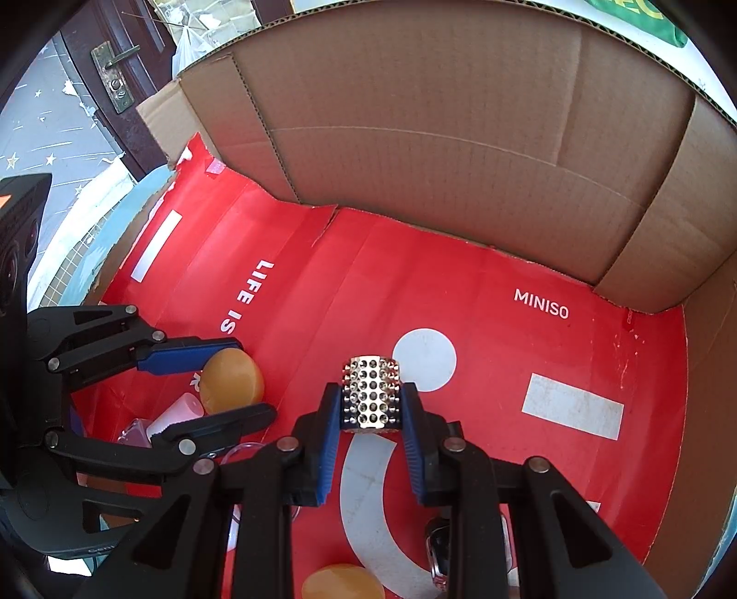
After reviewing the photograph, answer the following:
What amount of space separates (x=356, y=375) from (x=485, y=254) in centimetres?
10.3

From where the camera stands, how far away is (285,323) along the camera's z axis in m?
0.153

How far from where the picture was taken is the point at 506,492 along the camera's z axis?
63mm

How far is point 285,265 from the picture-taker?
6.80 inches

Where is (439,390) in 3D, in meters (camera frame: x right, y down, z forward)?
(0.033, 0.033, 0.129)

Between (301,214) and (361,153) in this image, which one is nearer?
(361,153)

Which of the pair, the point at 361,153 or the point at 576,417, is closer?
the point at 576,417

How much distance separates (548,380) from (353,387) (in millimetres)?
98

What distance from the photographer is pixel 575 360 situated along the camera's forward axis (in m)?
0.121

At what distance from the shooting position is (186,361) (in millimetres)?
122

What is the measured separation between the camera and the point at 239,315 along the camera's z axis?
0.165 m

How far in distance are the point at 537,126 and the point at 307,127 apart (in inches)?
4.67

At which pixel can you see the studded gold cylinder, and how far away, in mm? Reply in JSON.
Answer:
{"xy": [370, 396], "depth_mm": 109}

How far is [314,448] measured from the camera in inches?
3.09

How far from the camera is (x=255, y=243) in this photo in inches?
7.40

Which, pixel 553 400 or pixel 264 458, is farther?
pixel 553 400

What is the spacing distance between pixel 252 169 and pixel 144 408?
0.192 m

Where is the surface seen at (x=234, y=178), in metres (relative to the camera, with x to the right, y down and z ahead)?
(-0.107, -0.112, 0.184)
